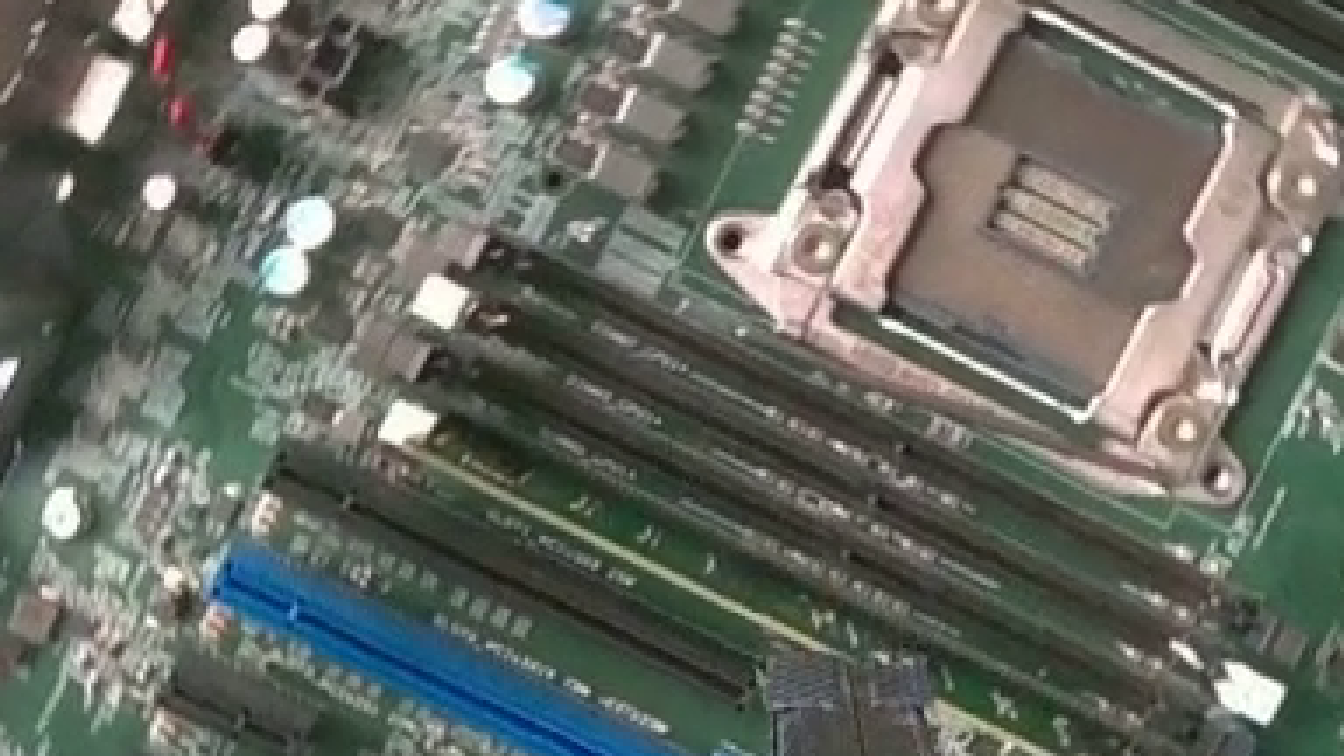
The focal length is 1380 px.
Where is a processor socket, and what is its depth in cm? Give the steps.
Location: (1048, 222)
Edges: (831, 111), (1267, 326)
Size in the image = sqrt((1267 - 831)^2 + (326 - 111)^2) = 486 px
Physical size: about 8.4 cm
Distance from the camera = focal length * physical size / size in the image = 1380 * 8.4 / 486 = 23.9 cm
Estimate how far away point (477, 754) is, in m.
0.239
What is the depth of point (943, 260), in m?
0.236
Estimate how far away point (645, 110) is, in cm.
23.1
